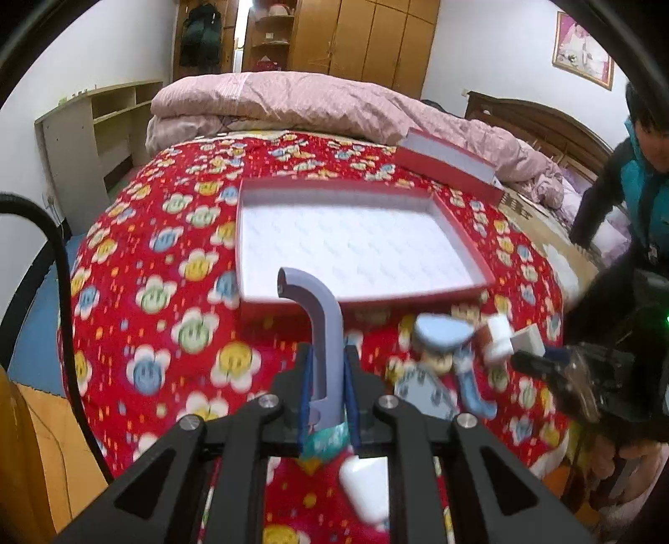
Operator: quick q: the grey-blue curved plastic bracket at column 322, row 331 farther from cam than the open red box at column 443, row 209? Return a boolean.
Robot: False
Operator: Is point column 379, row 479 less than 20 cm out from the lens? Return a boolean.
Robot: True
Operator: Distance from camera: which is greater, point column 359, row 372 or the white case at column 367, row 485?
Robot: The white case at column 367, row 485.
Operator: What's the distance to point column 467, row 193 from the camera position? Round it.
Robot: 49 cm.
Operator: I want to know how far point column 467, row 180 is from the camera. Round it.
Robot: 48 cm.
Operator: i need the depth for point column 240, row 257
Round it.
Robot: 23 cm.
